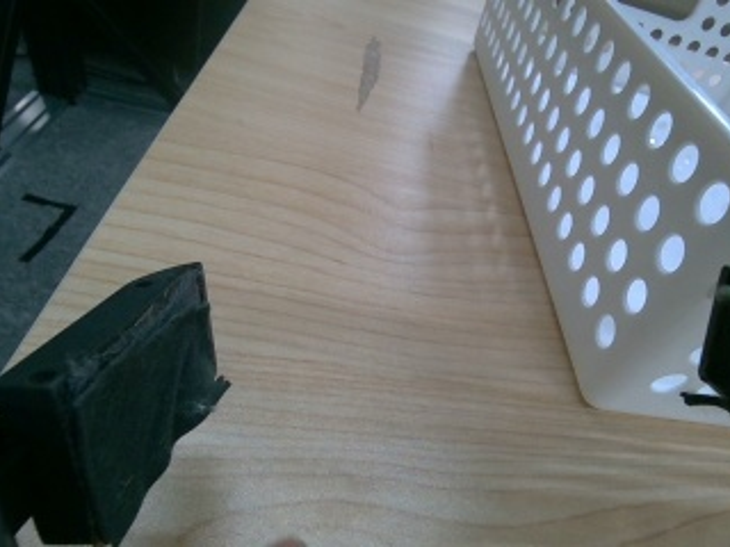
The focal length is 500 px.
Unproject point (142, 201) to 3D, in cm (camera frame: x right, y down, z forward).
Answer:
(-7.0, -2.3, 16.2)

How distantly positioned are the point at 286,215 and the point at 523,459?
0.350 feet

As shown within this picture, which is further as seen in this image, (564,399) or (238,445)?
(564,399)

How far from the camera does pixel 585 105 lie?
0.162m

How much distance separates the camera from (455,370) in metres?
0.142

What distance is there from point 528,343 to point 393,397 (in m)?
0.051

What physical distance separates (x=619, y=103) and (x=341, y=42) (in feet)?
0.601

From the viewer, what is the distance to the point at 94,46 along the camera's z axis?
1.254 m

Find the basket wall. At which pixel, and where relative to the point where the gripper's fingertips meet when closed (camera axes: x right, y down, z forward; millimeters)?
[653,147], offset (56, -41, 10)

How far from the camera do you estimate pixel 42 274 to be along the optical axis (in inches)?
35.24

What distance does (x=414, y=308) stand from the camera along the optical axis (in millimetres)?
155

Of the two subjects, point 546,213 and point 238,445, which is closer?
point 238,445

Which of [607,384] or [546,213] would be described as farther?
[546,213]

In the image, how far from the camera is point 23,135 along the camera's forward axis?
1.128m

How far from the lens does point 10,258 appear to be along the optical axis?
2.966 ft

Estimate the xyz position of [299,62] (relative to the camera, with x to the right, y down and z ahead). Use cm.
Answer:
(-3.2, -10.6, 25.1)

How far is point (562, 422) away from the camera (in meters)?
0.136
